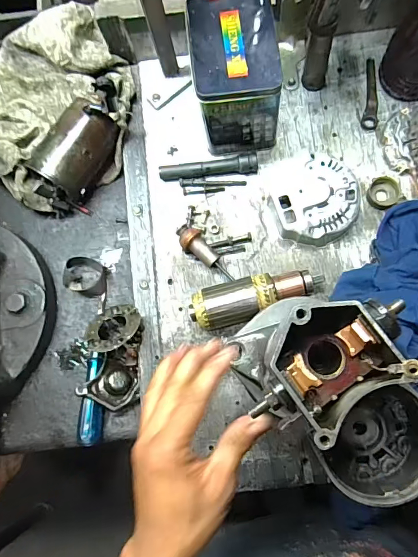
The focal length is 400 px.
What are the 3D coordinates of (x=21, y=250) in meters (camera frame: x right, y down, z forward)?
(-0.243, -0.037, 0.543)

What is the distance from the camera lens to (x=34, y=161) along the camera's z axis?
51.7 cm

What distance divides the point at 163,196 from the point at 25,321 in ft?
0.773

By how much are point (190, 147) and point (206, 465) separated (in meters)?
0.407

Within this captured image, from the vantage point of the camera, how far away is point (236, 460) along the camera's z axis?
0.987 ft

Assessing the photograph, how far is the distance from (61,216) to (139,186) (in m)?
0.121

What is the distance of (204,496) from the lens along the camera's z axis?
289mm

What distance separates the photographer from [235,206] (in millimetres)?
528

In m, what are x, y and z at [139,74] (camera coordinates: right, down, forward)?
(-0.097, -0.288, 0.583)

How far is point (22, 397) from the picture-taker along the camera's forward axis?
20.85 inches

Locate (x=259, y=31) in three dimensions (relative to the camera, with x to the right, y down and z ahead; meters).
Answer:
(0.055, -0.263, 0.431)

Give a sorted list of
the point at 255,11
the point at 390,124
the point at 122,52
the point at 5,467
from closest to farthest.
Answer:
the point at 255,11, the point at 390,124, the point at 122,52, the point at 5,467

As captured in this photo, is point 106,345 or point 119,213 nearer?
point 106,345

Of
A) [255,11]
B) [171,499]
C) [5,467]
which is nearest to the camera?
[171,499]

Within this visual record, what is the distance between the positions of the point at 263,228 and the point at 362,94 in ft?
0.765

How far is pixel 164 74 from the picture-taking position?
22.23 inches

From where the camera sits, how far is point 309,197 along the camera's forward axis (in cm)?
48.0

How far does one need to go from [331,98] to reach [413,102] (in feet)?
0.349

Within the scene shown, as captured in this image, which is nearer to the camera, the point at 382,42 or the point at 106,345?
the point at 106,345

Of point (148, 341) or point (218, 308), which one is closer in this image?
point (218, 308)

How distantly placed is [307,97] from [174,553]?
1.774 ft

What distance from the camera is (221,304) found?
45.4cm

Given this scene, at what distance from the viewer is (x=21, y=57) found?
60.2 cm
